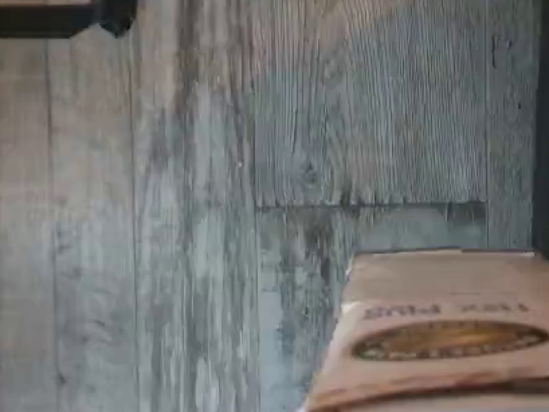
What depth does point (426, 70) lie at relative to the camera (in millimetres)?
453

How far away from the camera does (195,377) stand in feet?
1.539

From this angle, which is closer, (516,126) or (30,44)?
(516,126)

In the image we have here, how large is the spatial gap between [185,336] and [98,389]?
0.059m

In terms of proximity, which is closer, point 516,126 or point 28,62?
point 516,126

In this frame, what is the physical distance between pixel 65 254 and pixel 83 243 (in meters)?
0.012

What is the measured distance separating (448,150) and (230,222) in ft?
0.430

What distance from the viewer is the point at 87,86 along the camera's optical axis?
0.474 metres

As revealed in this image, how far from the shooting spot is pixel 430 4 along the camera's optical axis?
45.3cm

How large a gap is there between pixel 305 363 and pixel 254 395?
0.114 ft

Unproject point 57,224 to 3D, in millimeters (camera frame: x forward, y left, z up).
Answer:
(477, 124, -11)

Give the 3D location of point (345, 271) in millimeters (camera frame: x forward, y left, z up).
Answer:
(459, -41, -38)

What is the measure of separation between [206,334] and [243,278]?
1.55 inches

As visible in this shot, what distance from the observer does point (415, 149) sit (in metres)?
0.454

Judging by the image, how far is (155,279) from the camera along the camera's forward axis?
47.1 centimetres

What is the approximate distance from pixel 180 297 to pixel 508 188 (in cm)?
19.7

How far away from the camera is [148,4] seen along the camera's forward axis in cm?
47.0

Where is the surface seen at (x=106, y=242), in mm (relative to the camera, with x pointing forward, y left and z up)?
(474, 96, -21)

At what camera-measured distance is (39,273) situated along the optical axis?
0.478 metres

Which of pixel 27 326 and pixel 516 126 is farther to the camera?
pixel 27 326

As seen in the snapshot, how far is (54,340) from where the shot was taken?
478mm
